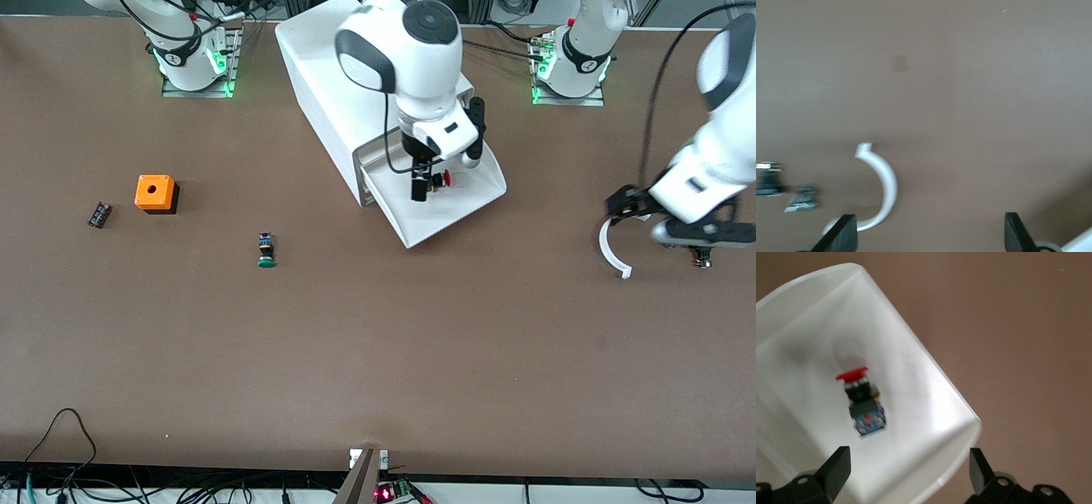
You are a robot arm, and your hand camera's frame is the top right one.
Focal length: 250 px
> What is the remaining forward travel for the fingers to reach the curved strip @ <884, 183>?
roughly 0.327 metres
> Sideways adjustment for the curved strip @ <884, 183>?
left 0.117 metres
